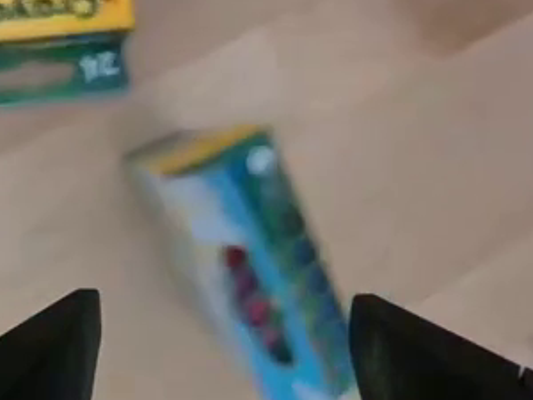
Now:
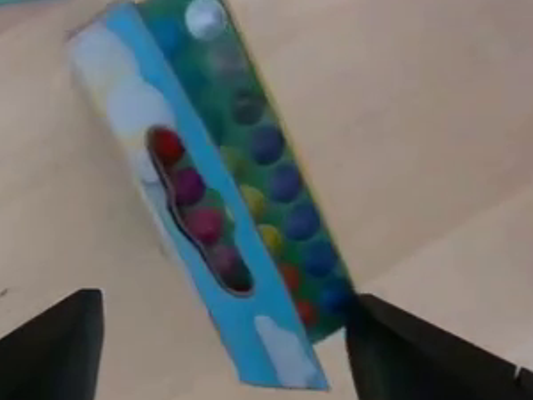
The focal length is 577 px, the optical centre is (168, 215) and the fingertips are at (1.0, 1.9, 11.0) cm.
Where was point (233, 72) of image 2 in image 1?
[281, 200]
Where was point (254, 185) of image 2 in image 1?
[297, 282]
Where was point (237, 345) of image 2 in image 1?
out of view
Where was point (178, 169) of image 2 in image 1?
[238, 272]
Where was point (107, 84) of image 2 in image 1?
[192, 212]
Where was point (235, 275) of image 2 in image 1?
[279, 350]
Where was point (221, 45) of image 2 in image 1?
[271, 179]
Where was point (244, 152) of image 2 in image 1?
[289, 257]
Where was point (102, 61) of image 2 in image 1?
[189, 197]
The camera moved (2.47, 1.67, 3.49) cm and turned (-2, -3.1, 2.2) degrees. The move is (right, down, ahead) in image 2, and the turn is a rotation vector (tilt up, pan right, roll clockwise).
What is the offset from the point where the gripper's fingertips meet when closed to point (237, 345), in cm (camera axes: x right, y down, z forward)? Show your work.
Match in image 1: out of view, so can't triangulate
Depth ≈ 10.3 cm
Right of the camera = (x - centre x) × depth / focal length = (237 - 168) × 10.3 / 577 = 1.2 cm
Down from the camera = (y - centre y) × depth / focal length = (345 - 215) × 10.3 / 577 = 2.3 cm
From the fingertips = (right, down, depth) - fingertips = (1.2, 2.3, 10.3) - (1.0, 1.9, 11.0) = (0.2, 0.4, -0.7) cm
Between the fingers? yes
